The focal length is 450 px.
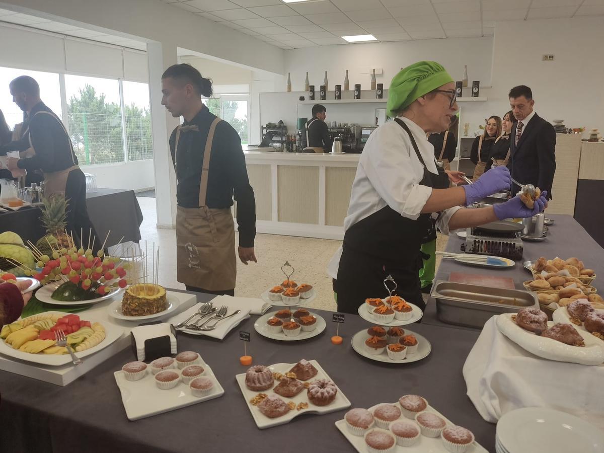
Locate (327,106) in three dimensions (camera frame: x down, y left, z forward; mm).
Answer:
(-2436, -526, 9070)

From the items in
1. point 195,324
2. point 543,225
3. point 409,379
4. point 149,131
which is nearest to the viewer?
point 409,379

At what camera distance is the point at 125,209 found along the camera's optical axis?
15.3ft

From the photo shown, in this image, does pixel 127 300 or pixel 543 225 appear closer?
pixel 127 300

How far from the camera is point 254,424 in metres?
0.94

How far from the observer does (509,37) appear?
670cm

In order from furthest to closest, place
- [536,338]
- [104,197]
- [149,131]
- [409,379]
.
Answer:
[149,131] > [104,197] > [409,379] > [536,338]

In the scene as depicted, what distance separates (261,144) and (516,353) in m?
8.59

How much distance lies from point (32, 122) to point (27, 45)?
481 cm

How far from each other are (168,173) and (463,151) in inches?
181

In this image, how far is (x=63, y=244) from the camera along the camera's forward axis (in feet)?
6.64

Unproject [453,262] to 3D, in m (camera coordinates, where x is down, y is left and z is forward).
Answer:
(0.17, -0.70, 2.08)

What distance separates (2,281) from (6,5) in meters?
3.67

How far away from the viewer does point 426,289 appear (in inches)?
132

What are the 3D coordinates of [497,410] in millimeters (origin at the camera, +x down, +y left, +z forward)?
(382, -404, 925)

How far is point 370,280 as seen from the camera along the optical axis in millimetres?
1685

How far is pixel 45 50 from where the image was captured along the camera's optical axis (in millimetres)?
7340

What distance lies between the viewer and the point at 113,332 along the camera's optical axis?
125 centimetres

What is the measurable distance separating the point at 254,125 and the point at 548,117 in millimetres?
6094

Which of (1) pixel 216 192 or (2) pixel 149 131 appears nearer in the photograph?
(1) pixel 216 192

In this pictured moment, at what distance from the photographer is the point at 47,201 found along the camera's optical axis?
7.76 feet

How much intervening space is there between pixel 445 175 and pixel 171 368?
3.89ft

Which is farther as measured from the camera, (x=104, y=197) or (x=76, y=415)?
(x=104, y=197)
